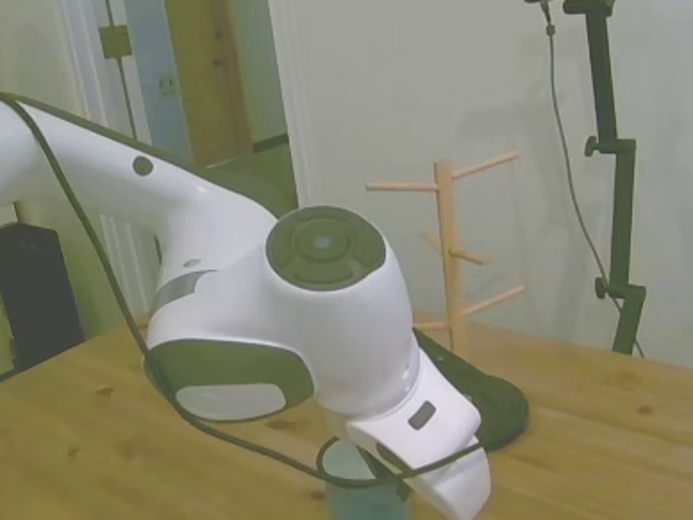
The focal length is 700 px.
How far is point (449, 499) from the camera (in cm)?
48.0
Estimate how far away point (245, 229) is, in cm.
48.8
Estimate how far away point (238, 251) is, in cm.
47.3
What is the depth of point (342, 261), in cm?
40.3
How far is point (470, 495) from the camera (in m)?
0.494
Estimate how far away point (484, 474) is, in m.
0.500
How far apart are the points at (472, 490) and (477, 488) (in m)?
0.006
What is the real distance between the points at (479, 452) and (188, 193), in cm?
27.6
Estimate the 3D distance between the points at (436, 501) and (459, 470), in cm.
5.4
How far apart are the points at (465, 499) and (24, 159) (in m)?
0.369
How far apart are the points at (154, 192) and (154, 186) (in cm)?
0.5
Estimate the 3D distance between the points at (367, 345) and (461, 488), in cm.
14.5
